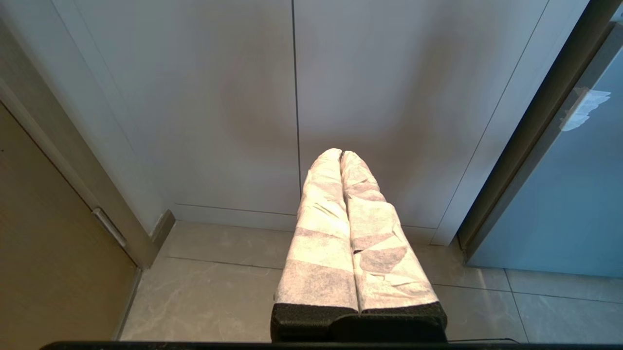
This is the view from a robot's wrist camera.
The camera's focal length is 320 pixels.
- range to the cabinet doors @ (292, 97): 74.7 cm.
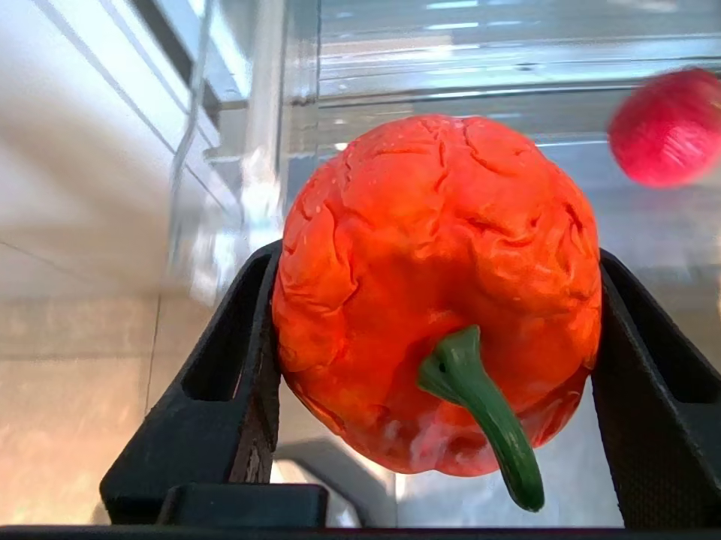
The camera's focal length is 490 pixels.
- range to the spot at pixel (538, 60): 43.6 cm.
